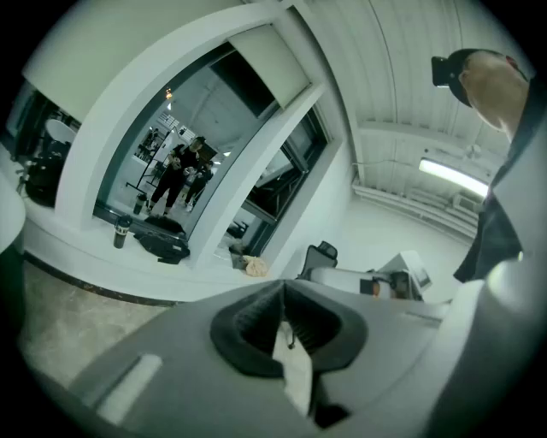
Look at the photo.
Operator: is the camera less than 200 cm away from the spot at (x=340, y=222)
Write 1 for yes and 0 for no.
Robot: 0
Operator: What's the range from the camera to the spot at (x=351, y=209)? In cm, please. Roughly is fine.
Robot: Approximately 243 cm.
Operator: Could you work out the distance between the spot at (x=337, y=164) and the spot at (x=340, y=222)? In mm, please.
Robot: Approximately 1303 mm.
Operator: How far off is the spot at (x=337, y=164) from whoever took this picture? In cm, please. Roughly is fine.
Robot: Somewhere near 157 cm.
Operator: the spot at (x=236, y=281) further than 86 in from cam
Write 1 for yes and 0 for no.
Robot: 0
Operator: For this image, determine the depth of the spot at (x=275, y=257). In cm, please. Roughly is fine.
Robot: Roughly 138 cm from the viewpoint.
